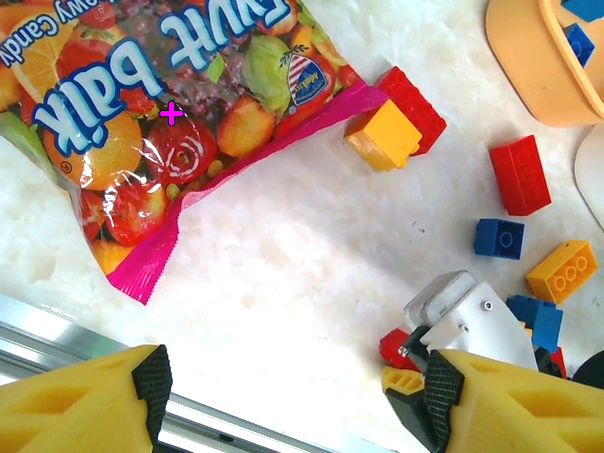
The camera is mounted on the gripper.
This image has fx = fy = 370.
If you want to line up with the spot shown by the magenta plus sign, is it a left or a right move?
Left

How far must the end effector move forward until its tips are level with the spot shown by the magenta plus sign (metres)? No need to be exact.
About 0.14 metres

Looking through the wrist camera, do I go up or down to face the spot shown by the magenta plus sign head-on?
Up

